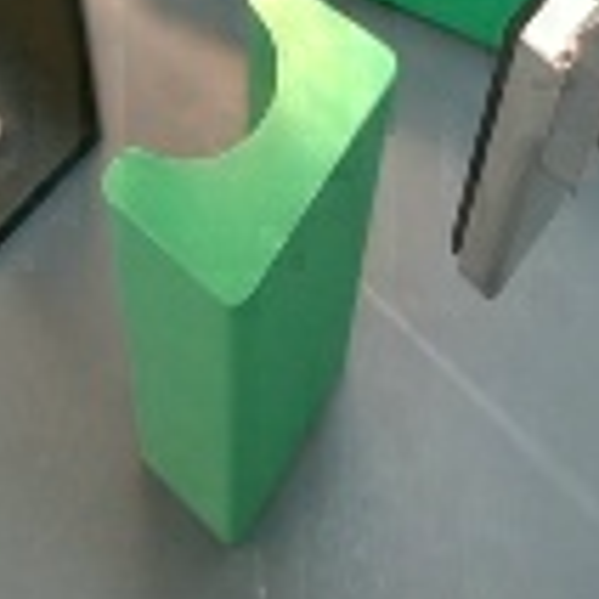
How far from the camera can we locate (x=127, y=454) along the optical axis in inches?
10.09

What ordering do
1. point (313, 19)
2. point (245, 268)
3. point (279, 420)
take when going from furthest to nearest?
point (279, 420) > point (313, 19) > point (245, 268)

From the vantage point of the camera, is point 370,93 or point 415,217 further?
point 415,217

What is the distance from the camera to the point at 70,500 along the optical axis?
0.250 meters

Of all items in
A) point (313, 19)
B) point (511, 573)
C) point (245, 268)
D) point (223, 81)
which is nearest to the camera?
point (245, 268)

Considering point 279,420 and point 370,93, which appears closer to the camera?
point 370,93

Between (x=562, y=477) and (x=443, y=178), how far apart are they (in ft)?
0.273

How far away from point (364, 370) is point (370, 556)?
0.140 feet

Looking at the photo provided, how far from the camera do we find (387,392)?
270mm

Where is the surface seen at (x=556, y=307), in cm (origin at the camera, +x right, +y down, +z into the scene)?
(8.1, 0.1, 28.5)

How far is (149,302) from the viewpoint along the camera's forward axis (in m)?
0.186

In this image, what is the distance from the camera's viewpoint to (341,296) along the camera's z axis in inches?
9.08

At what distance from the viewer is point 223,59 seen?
316 millimetres

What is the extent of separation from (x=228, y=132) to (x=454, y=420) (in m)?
0.105

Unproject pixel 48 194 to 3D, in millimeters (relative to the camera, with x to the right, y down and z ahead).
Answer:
(-84, -26, 288)

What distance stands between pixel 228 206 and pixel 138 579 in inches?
4.17

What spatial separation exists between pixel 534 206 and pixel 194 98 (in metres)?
0.193

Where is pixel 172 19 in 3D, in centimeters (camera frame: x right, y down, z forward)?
(-4.7, -7.8, 32.1)

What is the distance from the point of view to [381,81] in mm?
184

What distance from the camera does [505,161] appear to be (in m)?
0.131

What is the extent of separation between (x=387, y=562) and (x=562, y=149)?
145 millimetres

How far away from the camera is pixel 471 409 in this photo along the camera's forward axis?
269 mm

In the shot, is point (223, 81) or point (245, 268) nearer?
point (245, 268)
